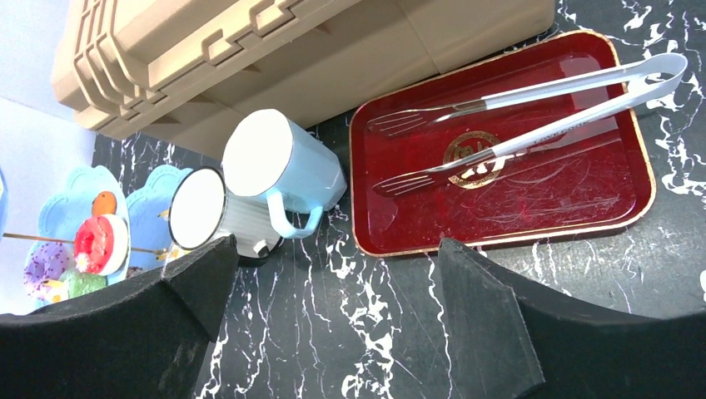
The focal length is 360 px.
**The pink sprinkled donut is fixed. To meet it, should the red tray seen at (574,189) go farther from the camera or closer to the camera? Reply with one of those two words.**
Farther

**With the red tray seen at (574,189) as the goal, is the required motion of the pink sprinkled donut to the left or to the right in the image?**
Right

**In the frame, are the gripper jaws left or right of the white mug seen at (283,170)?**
Right

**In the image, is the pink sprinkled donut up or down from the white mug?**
Down

